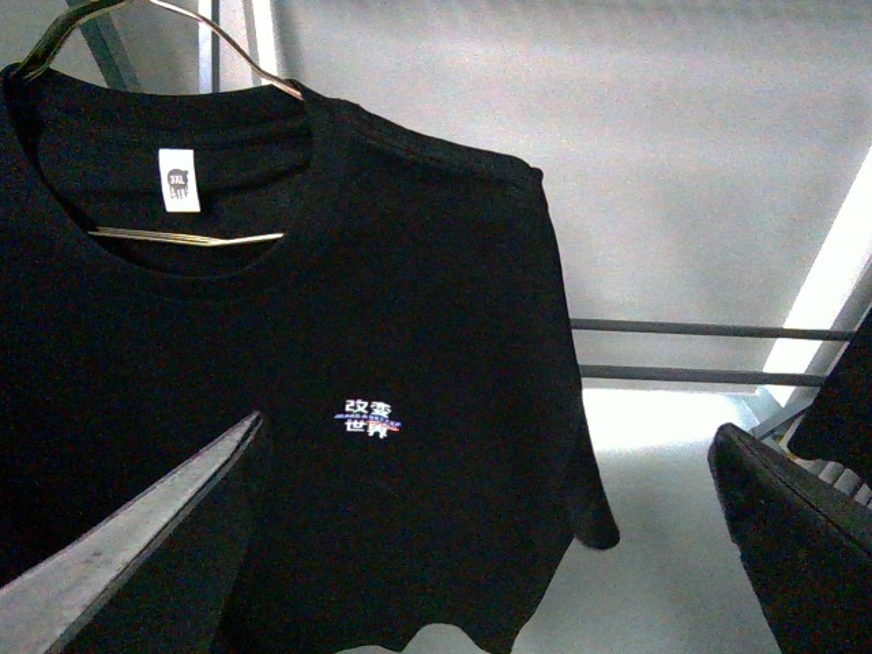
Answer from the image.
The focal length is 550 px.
Would advancing the gripper 100 mm along its pointing direction leave the fingertips short of the point level with the small white neck label at x=179, y=181?
Answer:
yes
Tell me if the gripper is on the right or left side of the T-shirt at x=410, y=301 as shown in the photo.
Answer:
right
Which direction, right or left, takes the gripper closer to the small white neck label at x=179, y=181?
Answer:
left
On screen, is the T-shirt at x=410, y=301 positioned down or up compared with the small white neck label at x=179, y=181?
Answer:
down
